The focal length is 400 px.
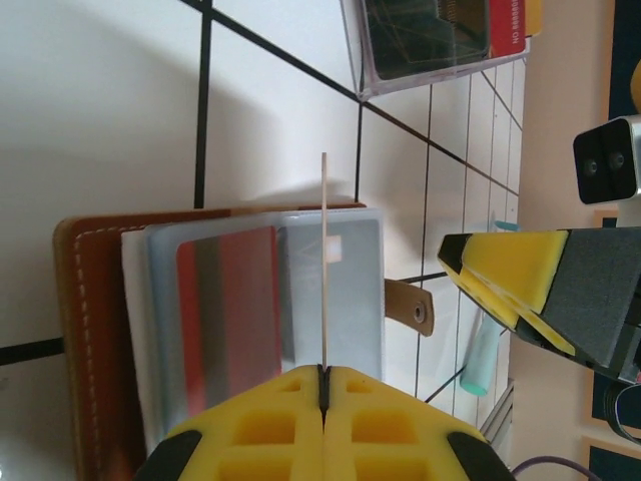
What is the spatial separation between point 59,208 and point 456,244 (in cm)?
18.4

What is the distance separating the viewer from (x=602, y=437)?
0.59 m

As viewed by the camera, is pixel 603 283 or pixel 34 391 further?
pixel 603 283

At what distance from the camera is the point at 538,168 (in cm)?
62.9

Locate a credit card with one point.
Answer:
[323,261]

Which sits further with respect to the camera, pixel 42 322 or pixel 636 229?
pixel 636 229

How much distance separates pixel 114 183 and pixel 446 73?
0.16 metres

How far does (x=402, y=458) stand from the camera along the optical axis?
0.06 metres

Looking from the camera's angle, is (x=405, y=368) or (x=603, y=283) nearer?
(x=603, y=283)

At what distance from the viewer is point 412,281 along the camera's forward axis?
27.7 cm

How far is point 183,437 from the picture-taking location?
0.202 feet

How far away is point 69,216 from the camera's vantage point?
0.317 feet

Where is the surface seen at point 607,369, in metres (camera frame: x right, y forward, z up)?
(0.120, 0.162, -0.052)

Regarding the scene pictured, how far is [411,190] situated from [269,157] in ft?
0.46

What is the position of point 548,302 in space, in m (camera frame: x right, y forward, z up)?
(0.093, 0.158, -0.024)

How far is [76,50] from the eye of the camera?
0.315ft

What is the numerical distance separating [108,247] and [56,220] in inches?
0.51

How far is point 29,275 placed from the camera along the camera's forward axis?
9.0 centimetres
